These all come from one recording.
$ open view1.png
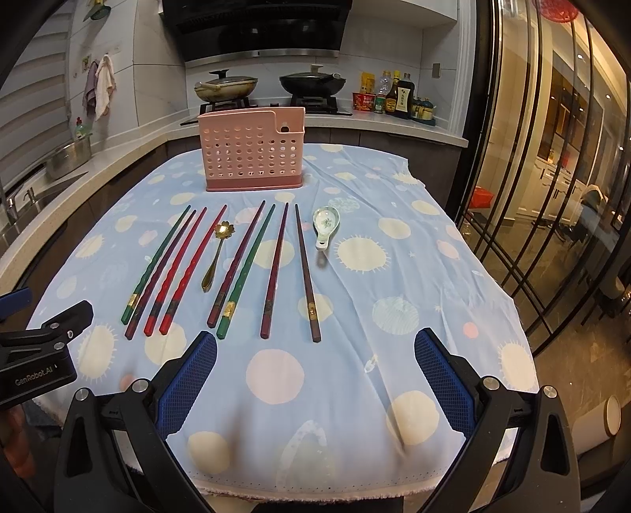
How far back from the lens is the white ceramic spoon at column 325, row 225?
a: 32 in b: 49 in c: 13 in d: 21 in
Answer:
c: 13 in
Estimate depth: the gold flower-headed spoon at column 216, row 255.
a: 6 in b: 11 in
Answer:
b: 11 in
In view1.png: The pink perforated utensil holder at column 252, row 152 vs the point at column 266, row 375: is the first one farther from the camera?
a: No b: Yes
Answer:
b: Yes
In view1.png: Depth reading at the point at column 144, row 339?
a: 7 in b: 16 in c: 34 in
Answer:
a: 7 in
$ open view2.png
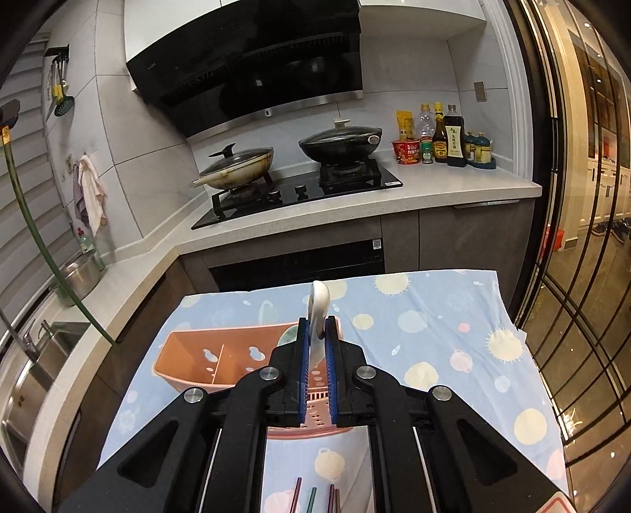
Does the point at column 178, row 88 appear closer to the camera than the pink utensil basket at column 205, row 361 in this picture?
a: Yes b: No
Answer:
b: No
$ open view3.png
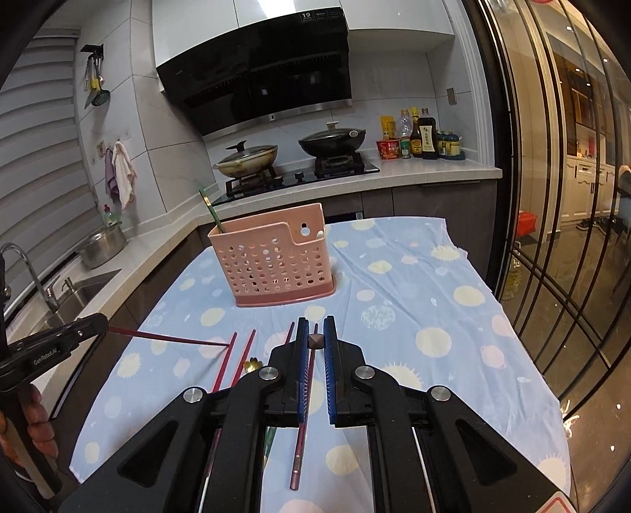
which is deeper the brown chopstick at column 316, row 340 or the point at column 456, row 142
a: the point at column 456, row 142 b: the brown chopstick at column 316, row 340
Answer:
a: the point at column 456, row 142
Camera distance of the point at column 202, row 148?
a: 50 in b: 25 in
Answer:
a: 50 in
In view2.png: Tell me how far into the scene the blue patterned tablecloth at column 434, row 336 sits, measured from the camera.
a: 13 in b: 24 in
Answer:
a: 13 in
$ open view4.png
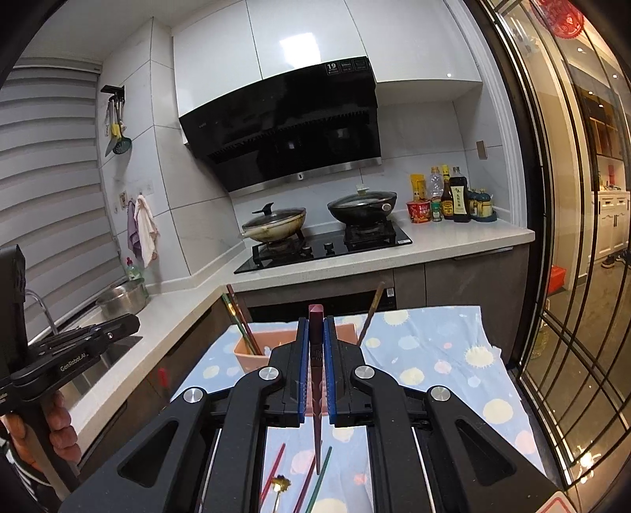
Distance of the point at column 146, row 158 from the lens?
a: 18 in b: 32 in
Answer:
b: 32 in
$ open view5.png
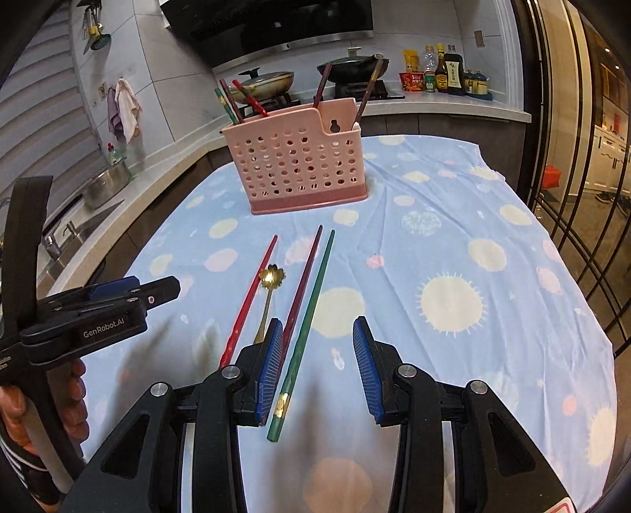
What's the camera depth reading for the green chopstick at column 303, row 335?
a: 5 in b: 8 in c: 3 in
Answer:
b: 8 in
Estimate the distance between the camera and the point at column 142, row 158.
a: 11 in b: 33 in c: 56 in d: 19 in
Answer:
b: 33 in
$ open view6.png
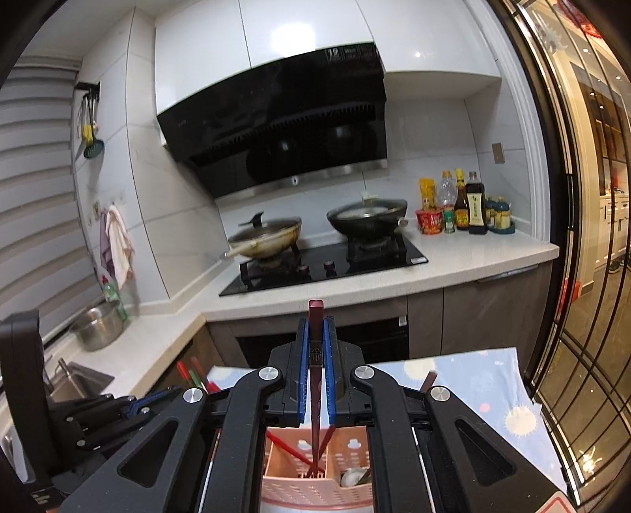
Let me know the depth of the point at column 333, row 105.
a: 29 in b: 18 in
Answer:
a: 29 in
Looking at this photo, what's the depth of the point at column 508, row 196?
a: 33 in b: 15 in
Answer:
a: 33 in
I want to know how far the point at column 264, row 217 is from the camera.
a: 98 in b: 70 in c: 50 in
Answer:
c: 50 in
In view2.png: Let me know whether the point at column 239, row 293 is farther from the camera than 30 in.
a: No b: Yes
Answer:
a: No
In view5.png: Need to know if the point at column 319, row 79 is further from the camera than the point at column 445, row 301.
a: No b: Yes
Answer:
b: Yes
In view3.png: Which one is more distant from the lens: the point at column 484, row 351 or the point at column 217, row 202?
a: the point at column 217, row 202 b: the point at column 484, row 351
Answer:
a: the point at column 217, row 202
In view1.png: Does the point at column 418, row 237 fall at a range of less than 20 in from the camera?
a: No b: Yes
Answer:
b: Yes
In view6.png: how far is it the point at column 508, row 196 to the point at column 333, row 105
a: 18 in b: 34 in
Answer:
b: 34 in
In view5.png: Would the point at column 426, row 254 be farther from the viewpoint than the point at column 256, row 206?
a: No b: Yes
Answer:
a: No
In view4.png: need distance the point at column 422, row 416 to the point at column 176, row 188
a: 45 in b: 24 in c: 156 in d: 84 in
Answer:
a: 45 in
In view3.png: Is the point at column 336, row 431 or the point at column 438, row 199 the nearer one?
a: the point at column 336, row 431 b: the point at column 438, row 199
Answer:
a: the point at column 336, row 431
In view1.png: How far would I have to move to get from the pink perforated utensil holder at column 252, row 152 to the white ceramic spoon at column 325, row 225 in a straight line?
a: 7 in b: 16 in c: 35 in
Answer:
a: 7 in
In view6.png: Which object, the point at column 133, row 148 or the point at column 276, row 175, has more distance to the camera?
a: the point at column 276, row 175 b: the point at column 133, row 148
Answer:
a: the point at column 276, row 175
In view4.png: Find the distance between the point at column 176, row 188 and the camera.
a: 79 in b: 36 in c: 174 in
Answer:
b: 36 in
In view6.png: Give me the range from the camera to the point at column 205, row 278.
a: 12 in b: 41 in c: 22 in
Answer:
b: 41 in
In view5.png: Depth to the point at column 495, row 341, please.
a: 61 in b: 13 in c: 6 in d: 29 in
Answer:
c: 6 in
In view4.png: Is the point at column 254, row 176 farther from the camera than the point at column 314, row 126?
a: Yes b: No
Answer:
a: Yes
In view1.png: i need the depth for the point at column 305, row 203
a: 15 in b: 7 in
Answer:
a: 15 in
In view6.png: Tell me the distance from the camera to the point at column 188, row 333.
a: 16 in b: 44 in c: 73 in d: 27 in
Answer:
d: 27 in
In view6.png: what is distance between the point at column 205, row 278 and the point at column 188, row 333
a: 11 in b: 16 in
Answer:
b: 16 in
